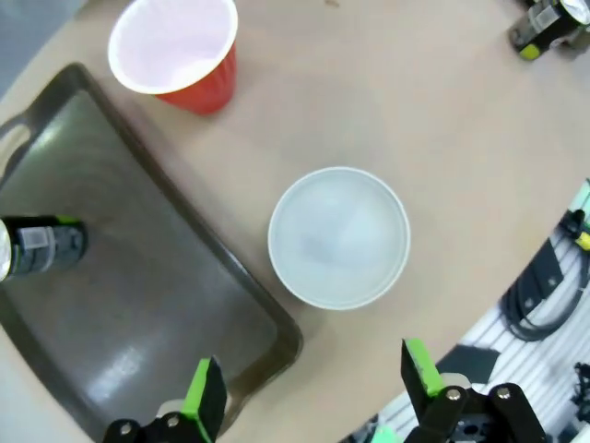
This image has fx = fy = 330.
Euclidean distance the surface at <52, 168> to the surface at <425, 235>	38.8 cm.
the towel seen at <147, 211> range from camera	Not in frame.
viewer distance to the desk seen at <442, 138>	29.7 cm.
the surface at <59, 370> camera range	29.4 cm.
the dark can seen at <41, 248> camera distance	21.6 cm.
